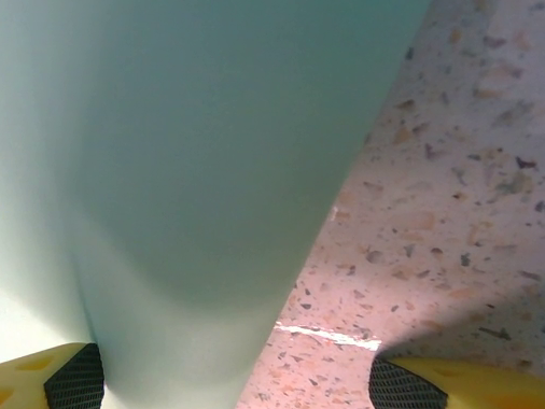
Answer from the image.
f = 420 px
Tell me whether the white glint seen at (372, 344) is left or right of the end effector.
right
